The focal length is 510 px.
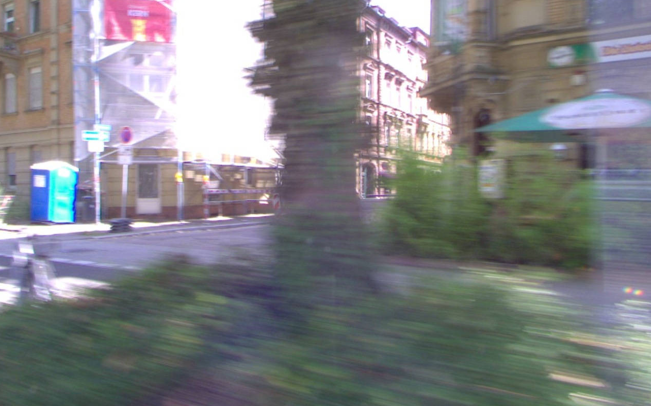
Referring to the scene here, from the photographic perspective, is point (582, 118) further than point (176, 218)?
No

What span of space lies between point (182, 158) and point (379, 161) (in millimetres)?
19027

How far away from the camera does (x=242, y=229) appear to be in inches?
769

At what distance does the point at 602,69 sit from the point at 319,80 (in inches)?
481

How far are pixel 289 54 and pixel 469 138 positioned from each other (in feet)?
45.1

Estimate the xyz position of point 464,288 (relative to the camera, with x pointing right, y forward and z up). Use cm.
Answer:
(197, 739, -117)

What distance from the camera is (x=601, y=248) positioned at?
7.63m

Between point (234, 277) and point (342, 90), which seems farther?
point (234, 277)

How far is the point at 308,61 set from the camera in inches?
122

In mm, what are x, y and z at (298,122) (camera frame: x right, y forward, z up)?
(-167, 3081, 475)

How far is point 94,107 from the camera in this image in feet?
71.5

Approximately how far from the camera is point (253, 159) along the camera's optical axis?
25.0 metres

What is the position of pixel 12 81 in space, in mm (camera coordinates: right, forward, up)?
(-16314, 25273, 6099)

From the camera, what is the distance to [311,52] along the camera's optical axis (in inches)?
123

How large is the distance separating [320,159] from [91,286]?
580 centimetres

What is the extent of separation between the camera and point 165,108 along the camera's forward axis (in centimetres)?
2093

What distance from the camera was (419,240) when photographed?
30.1 ft

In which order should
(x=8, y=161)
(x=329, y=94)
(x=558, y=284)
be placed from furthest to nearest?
(x=8, y=161) > (x=558, y=284) > (x=329, y=94)

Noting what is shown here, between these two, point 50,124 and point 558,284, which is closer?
point 558,284

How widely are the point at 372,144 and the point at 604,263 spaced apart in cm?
538

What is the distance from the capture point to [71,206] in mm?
18634

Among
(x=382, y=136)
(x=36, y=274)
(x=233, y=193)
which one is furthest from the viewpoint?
(x=233, y=193)

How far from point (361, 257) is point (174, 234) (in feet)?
48.7
